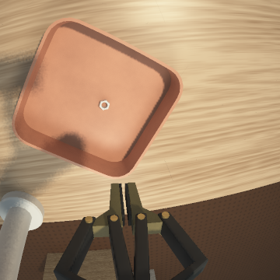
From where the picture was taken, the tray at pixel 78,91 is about 31.2 cm away.
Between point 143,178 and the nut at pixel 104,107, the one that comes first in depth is the nut at pixel 104,107.
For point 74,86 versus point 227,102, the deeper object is point 227,102.
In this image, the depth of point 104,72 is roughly 30.5 cm.
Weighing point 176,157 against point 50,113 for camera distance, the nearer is point 50,113.
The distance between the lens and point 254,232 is 211.6 cm.
